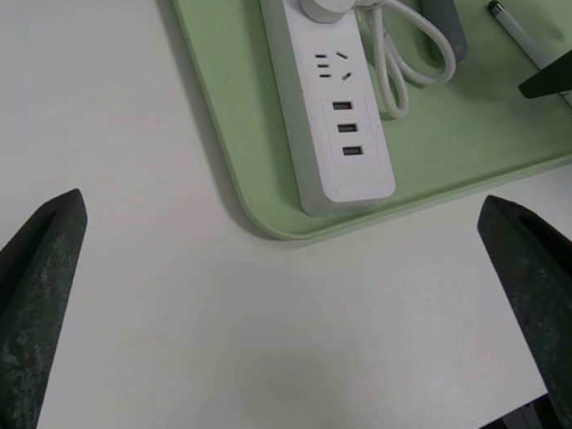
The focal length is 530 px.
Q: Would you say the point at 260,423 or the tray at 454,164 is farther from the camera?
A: the tray at 454,164
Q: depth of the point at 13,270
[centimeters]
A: 9 centimetres
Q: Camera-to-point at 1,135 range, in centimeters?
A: 27 centimetres
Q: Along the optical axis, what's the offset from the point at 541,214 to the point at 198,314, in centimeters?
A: -12 centimetres
